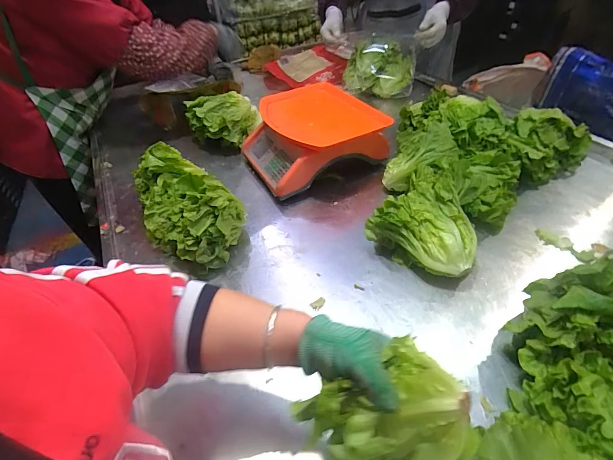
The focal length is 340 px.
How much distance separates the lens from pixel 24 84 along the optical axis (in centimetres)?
90.1

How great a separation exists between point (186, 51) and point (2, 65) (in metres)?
0.448

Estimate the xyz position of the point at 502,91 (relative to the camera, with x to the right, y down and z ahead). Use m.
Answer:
(0.852, -0.600, 1.488)

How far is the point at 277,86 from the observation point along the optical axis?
53.55 inches

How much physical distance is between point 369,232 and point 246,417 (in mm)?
350

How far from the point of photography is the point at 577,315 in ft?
1.299

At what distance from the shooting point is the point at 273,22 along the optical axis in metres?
2.092

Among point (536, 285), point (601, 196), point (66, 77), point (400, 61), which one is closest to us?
point (536, 285)

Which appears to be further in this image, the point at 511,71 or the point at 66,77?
the point at 511,71

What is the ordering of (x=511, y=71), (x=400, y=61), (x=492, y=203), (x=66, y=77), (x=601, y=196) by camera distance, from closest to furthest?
(x=492, y=203), (x=601, y=196), (x=66, y=77), (x=400, y=61), (x=511, y=71)

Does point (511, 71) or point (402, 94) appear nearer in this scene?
point (402, 94)

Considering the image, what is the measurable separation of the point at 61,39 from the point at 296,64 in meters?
0.770

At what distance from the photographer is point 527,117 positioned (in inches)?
30.81

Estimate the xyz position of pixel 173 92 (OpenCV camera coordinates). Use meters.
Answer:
(-0.371, -0.384, 0.962)

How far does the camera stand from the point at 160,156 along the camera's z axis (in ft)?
2.407

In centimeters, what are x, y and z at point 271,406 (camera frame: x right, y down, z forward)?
(-4.4, 22.5, 43.6)

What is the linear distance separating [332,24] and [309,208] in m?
0.774

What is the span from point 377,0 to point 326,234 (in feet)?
3.158

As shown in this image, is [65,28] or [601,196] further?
[65,28]

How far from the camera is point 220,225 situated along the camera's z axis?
0.590 m

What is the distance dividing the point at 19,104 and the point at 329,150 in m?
0.846

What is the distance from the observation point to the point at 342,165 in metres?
0.806

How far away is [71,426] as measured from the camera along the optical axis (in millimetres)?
170
